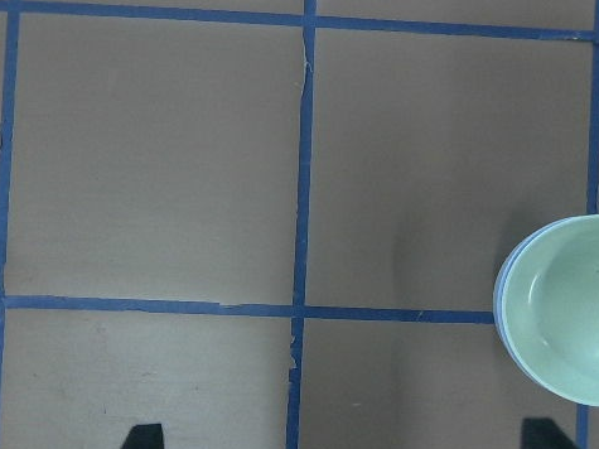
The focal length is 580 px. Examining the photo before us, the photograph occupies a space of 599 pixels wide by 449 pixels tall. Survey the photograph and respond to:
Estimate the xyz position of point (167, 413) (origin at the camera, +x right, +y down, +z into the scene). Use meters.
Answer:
(-0.108, 0.154, 0.477)

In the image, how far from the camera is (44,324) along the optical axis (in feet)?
1.55

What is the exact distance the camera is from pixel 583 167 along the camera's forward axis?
0.50m

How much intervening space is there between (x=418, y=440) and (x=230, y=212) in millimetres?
244

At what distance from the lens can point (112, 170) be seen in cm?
47.8

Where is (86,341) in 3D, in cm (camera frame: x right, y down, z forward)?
(-17.4, 9.5, 47.5)

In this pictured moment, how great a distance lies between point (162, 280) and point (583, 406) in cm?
36.9

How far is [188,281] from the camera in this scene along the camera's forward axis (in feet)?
1.57

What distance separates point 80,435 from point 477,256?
358mm

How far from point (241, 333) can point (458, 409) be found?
0.19m

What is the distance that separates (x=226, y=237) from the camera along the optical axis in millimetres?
481

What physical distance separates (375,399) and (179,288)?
0.608 ft

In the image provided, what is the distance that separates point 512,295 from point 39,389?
391 mm

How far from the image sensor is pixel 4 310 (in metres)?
0.47

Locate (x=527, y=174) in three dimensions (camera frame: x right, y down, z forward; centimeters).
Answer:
(19.2, -4.2, 49.3)

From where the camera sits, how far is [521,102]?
0.49m

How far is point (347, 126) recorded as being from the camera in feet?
1.60

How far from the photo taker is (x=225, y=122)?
483 mm
